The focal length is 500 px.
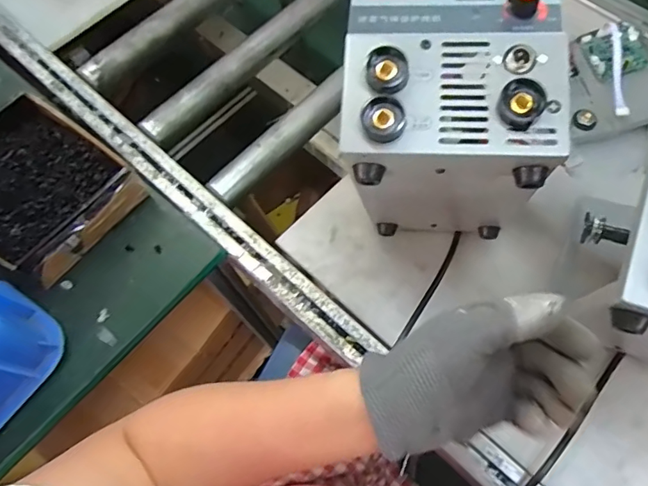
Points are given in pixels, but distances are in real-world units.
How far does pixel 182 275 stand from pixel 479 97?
0.405m

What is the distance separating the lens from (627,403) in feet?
1.650

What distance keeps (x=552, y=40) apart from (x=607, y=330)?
1.093 ft

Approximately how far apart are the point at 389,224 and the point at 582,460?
1.066 ft

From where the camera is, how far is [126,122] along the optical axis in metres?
0.732

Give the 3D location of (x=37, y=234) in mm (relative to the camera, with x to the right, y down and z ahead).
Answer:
(-320, -9, 589)

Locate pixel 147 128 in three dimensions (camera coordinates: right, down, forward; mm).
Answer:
(-245, -160, 724)

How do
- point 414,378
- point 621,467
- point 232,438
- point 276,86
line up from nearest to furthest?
point 414,378
point 232,438
point 621,467
point 276,86

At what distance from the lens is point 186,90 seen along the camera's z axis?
29.07 inches

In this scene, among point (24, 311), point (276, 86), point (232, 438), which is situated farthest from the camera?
point (276, 86)

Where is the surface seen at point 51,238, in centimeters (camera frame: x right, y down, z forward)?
(-29.4, -0.5, 56.9)

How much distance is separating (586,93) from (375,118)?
1.512 ft

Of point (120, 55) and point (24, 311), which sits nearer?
point (24, 311)

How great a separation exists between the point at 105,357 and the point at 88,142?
257 mm

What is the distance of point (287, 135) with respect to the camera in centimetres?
70.2

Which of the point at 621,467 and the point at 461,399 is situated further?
the point at 621,467

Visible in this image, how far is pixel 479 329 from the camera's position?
258mm

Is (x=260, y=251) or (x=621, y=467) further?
(x=260, y=251)

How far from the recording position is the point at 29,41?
0.779 metres

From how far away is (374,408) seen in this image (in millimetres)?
271

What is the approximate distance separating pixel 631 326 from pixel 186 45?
3.149 ft

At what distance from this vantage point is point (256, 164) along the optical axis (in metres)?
0.696

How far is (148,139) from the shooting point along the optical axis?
2.313 feet
